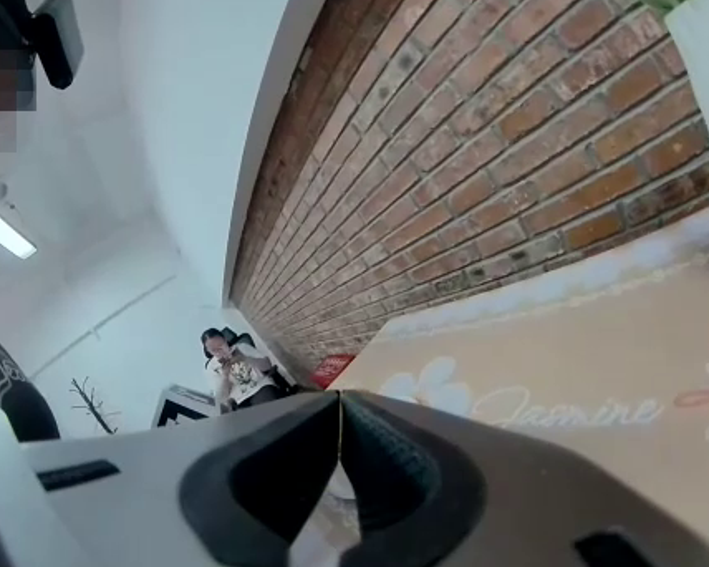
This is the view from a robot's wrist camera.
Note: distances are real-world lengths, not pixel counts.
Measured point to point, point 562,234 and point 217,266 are 204.4 cm apart.
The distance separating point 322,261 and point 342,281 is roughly 12.0 cm.
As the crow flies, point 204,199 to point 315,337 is 108.2 cm.
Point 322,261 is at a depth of 103.7 cm.
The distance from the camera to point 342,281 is 102.1 cm.
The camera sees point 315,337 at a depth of 162.4 cm.
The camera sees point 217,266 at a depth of 181.1 cm.
